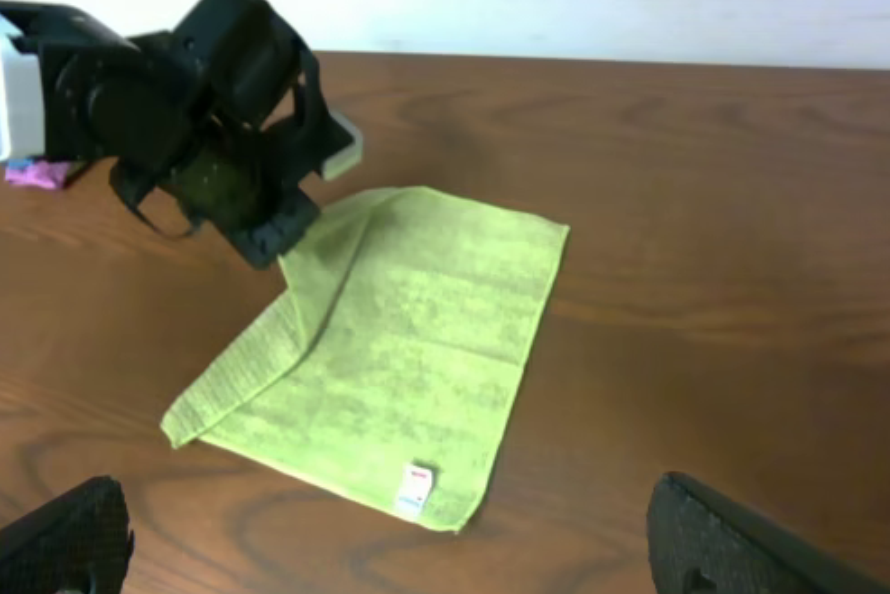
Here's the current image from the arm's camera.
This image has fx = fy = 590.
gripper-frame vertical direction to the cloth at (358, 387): Down.
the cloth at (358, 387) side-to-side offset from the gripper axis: 2.0 cm to the left.
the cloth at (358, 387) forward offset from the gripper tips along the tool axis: 34.2 cm.
